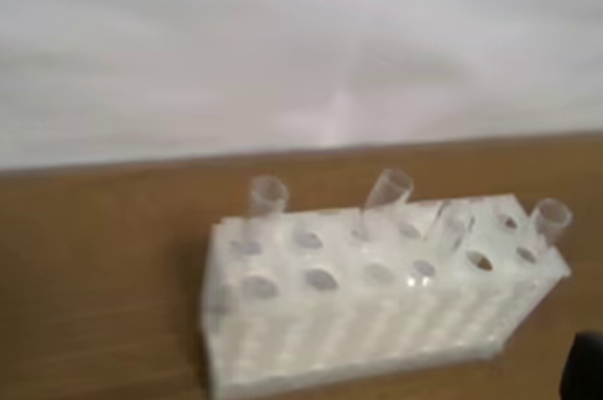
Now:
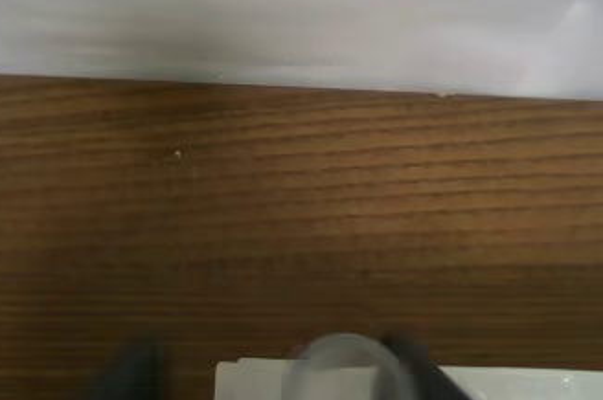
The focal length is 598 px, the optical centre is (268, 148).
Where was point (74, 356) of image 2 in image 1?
[116, 314]
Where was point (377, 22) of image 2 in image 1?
[250, 119]
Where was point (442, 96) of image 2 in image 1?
[289, 158]
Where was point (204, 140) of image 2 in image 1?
[161, 197]
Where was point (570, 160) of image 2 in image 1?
[362, 183]
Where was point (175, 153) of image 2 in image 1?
[146, 205]
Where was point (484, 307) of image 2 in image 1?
hidden
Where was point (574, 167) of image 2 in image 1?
[365, 186]
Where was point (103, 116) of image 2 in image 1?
[97, 191]
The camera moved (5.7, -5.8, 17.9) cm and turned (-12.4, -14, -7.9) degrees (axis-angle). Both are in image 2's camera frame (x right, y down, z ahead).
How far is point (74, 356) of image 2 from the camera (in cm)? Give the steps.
Same point in image 1: (116, 314)
Lens distortion: small
Without the rotation = (116, 314) rotated by (12.4, 14, 7.9) degrees = (257, 166)
Parallax in y = 166 - 356 = -190 px
Pixels from centre = 166 - 148 = 18 px
Depth = (focal length * move down - pixels from centre * move ahead) / parallax = (598 * (-5.8) - 18 * 17.9) / (-190) = (-3468.4 - 322.2) / (-190) = -3790.6 / (-190) = 20.0 cm
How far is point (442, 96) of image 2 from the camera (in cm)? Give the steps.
Same point in image 1: (289, 158)
Lens distortion: small
Without the rotation = (289, 158) rotated by (12.4, 14, 7.9) degrees = (449, 38)
Parallax in y = 38 - 96 = -58 px
Pixels from centre = 38 - 148 = -110 px
Depth = (focal length * move down - pixels from centre * move ahead) / parallax = (598 * (-5.8) - (-110) * 17.9) / (-58) = (-3468.4 - (-1969)) / (-58) = -1499.4 / (-58) = 25.9 cm
